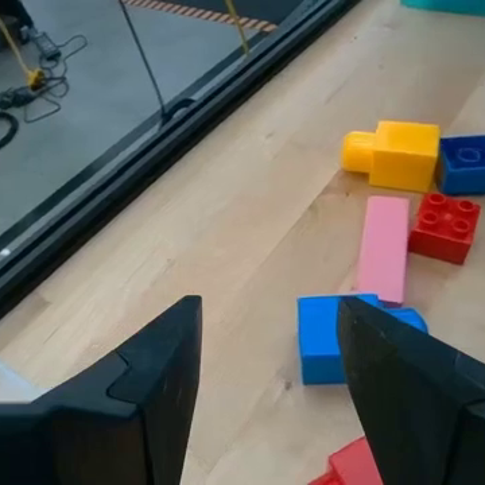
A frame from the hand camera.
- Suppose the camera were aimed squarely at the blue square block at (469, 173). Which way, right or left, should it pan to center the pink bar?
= left
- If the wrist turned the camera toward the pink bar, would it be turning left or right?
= right
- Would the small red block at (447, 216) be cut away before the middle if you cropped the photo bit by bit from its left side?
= no
